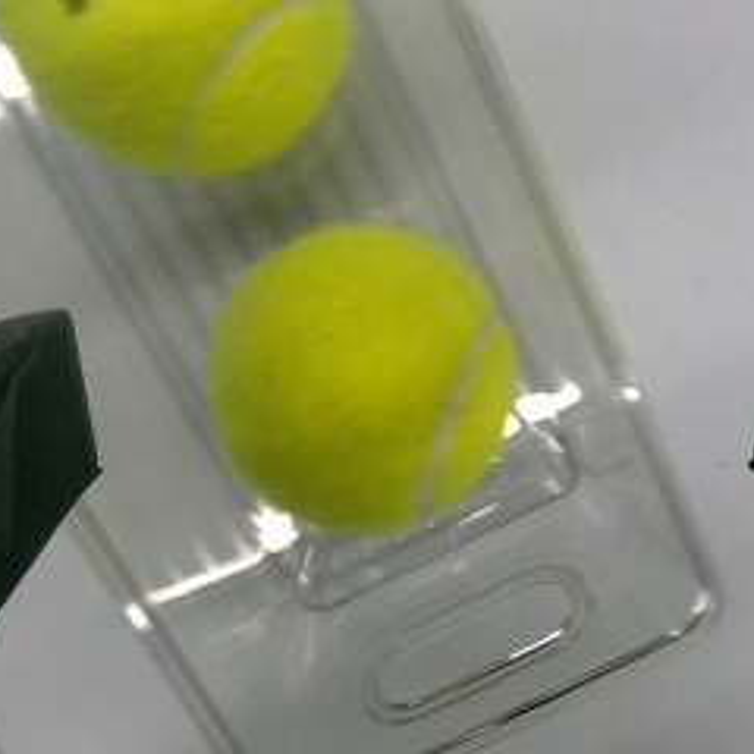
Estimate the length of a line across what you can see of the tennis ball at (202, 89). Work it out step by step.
Real span ≈ 5.6 cm
Endpoints: (32, 89), (331, 89)
Apparent span = 331 − 32 = 299 px
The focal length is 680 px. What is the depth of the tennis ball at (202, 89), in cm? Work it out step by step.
Distance = focal length × real span / apparent span = 680 × 5.6 / 299 = 12.7 cm
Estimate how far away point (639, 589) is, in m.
0.212
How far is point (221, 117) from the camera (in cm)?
12.6
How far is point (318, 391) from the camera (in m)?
0.127
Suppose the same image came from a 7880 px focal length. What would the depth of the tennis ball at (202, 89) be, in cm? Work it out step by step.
Distance = focal length × real span / apparent span = 7880 × 5.6 / 299 = 147.6 cm
